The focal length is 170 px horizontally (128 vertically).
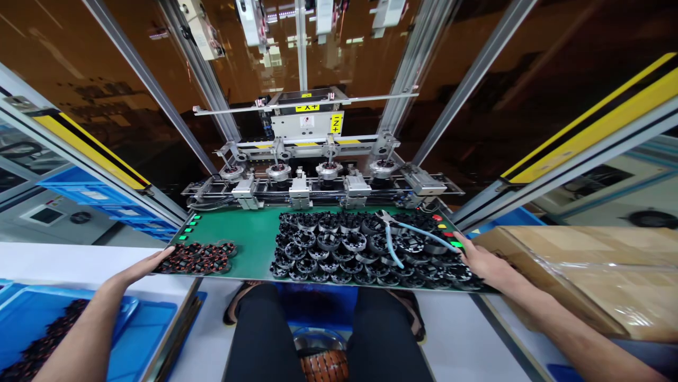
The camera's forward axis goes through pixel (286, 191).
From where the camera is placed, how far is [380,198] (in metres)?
0.59

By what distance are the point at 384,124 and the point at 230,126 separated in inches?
39.81

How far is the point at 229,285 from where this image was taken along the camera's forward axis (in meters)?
1.03

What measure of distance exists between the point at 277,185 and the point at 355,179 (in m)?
0.30

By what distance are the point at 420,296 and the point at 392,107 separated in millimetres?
1370

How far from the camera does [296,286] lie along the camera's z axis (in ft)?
3.46

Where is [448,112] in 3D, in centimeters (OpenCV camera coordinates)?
(60.8, -39.3, 62.9)

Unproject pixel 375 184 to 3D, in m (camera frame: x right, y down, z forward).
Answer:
(0.330, -0.033, 0.619)

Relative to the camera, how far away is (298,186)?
51.6cm

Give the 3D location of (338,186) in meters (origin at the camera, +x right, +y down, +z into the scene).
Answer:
(0.220, -0.028, 0.709)

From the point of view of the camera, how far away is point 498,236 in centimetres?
43.9

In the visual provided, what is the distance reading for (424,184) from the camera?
0.47m

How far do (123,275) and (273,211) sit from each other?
0.46 m

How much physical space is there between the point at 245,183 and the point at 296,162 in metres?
0.35

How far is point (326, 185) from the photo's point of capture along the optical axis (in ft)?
2.15

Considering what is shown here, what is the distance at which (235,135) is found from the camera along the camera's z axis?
1230 millimetres

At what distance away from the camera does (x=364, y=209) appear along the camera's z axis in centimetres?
56.8

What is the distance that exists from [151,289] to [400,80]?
1.60 meters
